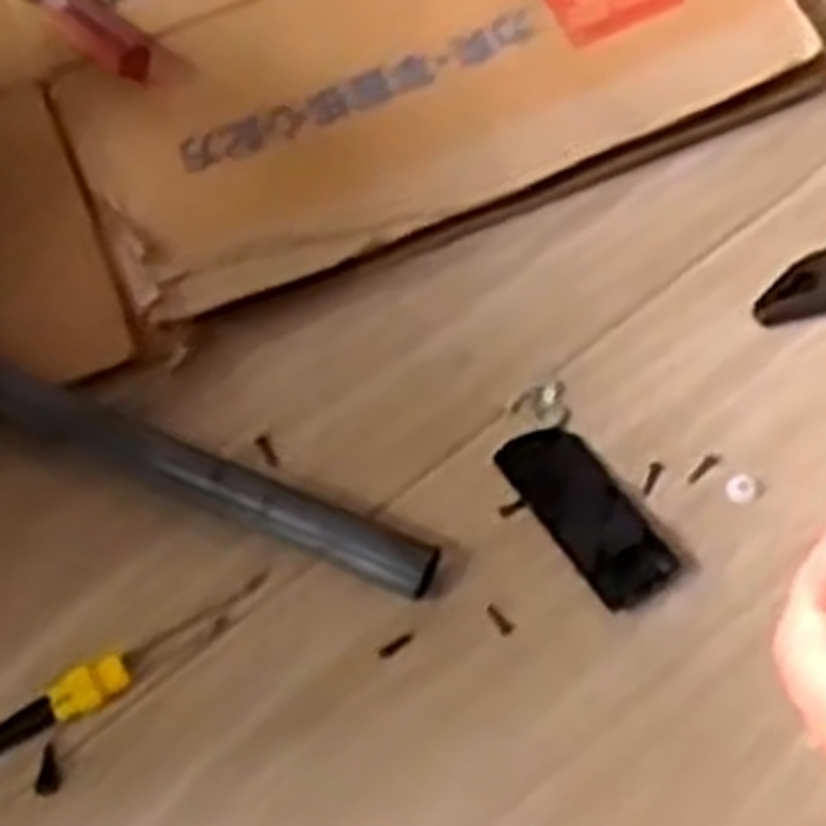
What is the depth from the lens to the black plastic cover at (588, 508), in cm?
75.6
